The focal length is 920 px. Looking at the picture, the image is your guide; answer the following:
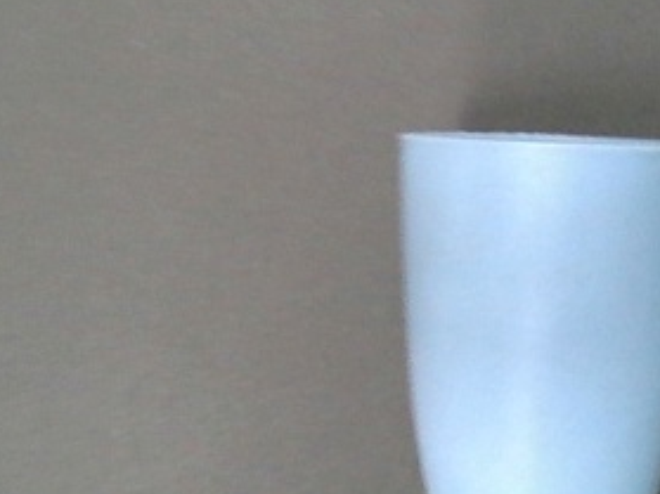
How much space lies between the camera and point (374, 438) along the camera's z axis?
0.882ft

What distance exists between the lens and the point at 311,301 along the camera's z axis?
0.27 m

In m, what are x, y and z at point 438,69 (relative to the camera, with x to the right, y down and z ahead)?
(0.032, -0.051, 0.264)

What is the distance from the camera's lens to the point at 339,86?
0.27 metres

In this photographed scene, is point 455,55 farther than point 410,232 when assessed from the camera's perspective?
Yes

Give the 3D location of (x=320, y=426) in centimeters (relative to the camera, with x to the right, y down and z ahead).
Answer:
(-0.2, 5.3, 27.1)

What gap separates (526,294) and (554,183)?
26 millimetres

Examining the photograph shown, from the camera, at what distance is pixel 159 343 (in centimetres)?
27.7

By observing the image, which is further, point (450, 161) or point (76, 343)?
point (76, 343)

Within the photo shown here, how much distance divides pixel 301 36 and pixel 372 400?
109mm

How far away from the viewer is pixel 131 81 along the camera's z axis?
0.909 feet

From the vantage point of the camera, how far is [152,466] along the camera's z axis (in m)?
0.28

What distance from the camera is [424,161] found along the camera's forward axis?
21.0cm

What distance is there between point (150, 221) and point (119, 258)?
0.58 inches

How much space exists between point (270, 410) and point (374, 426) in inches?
1.23

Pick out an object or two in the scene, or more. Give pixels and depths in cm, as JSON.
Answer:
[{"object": "cup", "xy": [554, 355], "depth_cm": 20.2}]

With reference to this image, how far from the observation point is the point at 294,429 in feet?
0.89
